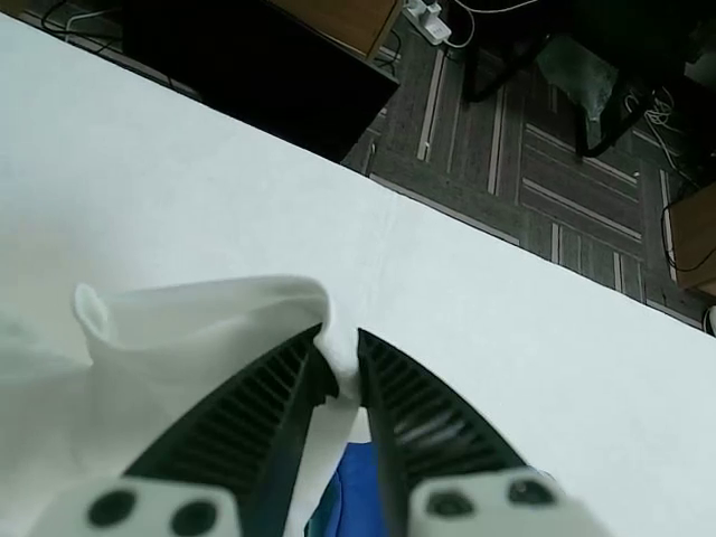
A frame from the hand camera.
Question: Does the camera see the spot at pixel (599, 92) from a shorter distance than the spot at pixel (209, 239)?
(a) No (b) Yes
Answer: a

Question: what depth is the spot at pixel (73, 29) at
(a) 241.9 cm (b) 162.4 cm (c) 360.3 cm (d) 109.1 cm
Answer: d

Question: What distance is the spot at pixel (81, 46) from the camera at?
(a) 211.9 cm (b) 28.1 cm (c) 55.2 cm (d) 108.1 cm
Answer: d

Question: From where this photo was taken, how far away is the spot at pixel (84, 388)?
(a) 61.1 cm (b) 38.4 cm (c) 15.1 cm (d) 24.1 cm
Answer: d

Question: Please identify which of the spot at pixel (157, 113) and the spot at pixel (31, 281) is nearest the camera.
(a) the spot at pixel (31, 281) (b) the spot at pixel (157, 113)
Answer: a

